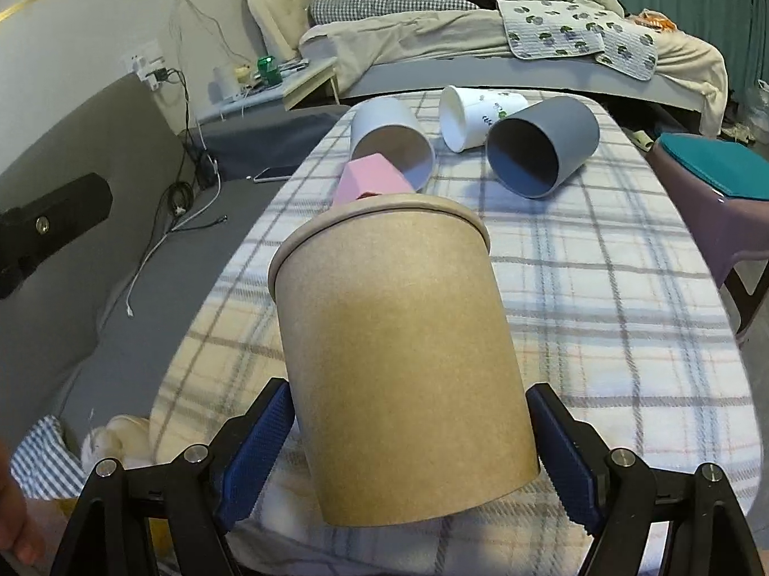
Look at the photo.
Looking at the picture, what's the actual width of the brown paper cup @ column 405, row 352 in m? Answer in JSON. Answer: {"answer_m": 0.069}
If you stretched a string from the plaid-covered table @ column 607, row 318 straight to the brown paper cup @ column 405, row 352, how long would it be in m? Answer in JSON. Answer: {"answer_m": 0.156}
please estimate depth for the plaid-covered table @ column 607, row 318
Measure in m. Answer in JSON. Answer: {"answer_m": 0.186}
